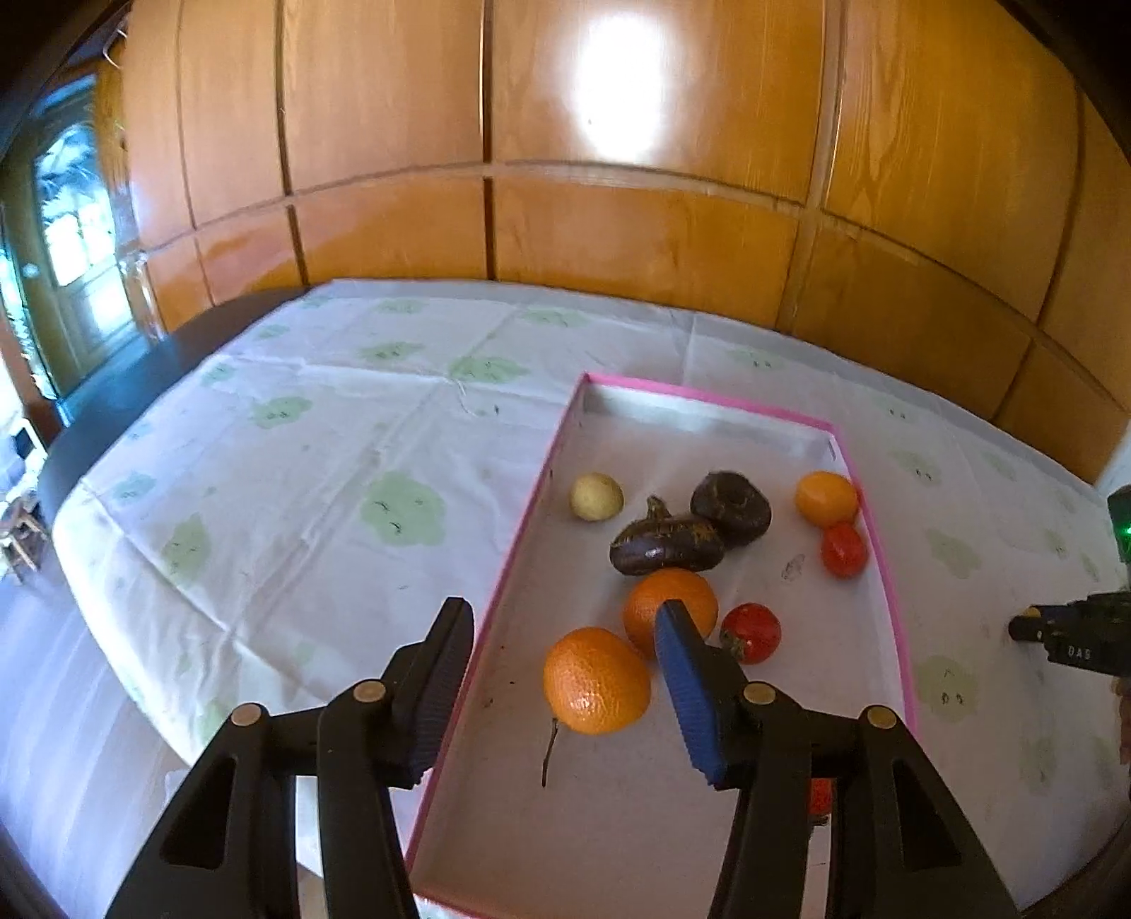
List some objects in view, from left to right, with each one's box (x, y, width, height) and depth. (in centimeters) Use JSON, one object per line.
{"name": "white tray with pink rim", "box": [407, 374, 508, 545], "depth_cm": 12.9}
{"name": "orange fruit", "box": [543, 627, 107, 107], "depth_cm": 14.0}
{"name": "small yellow-green fruit", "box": [570, 473, 54, 49], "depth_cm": 22.1}
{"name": "dark brown eggplant", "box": [609, 496, 116, 79], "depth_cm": 18.0}
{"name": "orange fruit", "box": [623, 568, 95, 92], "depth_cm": 16.5}
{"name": "dark brown eggplant", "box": [691, 471, 81, 78], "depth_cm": 21.2}
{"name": "red tomato", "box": [720, 603, 61, 61], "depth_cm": 16.6}
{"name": "orange fruit", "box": [795, 471, 64, 58], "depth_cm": 22.1}
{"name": "red tomato", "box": [821, 522, 48, 56], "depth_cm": 20.0}

